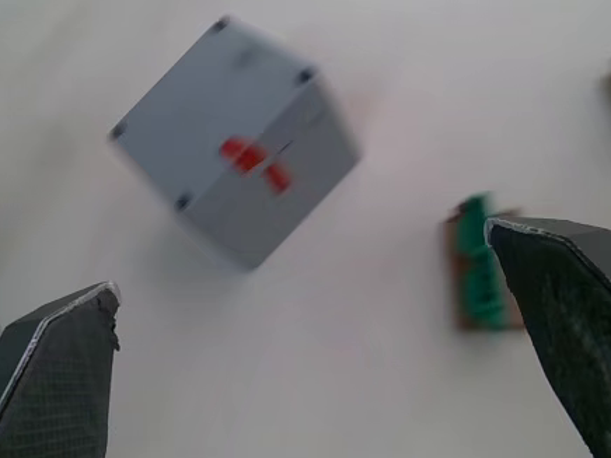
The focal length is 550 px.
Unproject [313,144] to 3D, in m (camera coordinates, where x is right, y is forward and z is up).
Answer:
(0.003, 0.221, 0.033)

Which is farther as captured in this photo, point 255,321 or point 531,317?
point 255,321

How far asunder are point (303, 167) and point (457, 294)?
78 millimetres

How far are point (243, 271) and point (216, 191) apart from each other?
51 mm

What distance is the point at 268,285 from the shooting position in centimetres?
23.1

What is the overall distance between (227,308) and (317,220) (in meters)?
0.054

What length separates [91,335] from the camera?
3.49 inches

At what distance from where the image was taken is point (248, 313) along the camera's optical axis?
228 mm

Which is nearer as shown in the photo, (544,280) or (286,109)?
(544,280)

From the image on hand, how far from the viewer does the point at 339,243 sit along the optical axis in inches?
9.07

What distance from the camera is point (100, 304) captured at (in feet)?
0.311

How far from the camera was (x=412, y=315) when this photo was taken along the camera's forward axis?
20.3 centimetres

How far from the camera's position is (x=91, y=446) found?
79 millimetres

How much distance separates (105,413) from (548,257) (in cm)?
7.4

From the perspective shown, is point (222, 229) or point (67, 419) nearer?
point (67, 419)

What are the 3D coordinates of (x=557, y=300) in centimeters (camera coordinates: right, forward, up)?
(3.8, 8.5, -1.1)

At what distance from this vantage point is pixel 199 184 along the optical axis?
0.652 feet

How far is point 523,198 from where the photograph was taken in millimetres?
212

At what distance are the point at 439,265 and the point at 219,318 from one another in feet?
0.303

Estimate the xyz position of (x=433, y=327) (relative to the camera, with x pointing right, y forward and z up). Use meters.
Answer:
(0.045, 0.198, -0.035)
